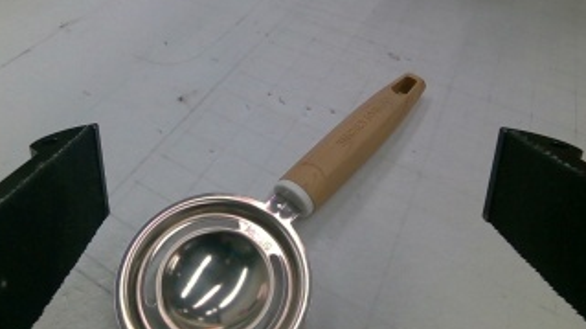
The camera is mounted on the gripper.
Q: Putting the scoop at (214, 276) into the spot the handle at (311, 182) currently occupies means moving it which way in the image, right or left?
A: right
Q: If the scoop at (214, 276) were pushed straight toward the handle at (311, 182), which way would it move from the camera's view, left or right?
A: right
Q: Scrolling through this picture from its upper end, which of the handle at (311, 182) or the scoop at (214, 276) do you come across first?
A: the handle
